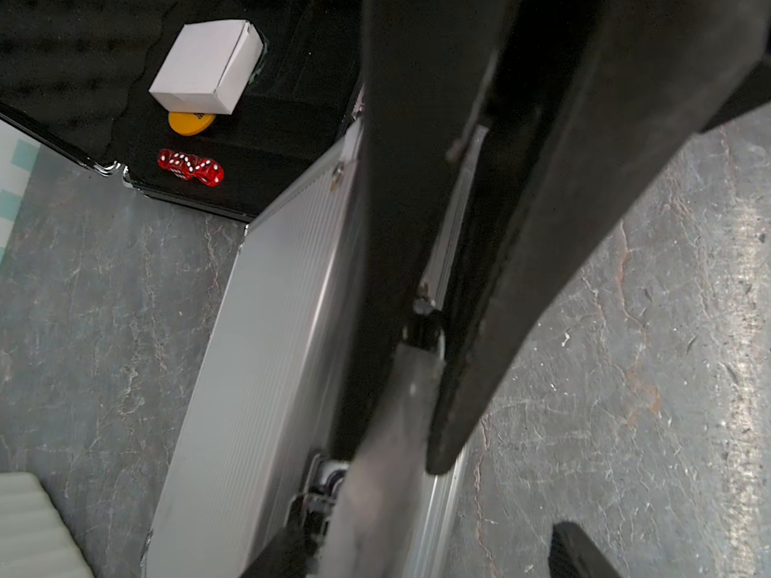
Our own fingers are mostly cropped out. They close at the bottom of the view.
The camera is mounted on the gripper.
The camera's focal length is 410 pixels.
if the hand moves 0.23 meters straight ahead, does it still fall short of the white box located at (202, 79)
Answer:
yes
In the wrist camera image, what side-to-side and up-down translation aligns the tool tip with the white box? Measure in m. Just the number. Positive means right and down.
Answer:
[-0.179, -0.100]
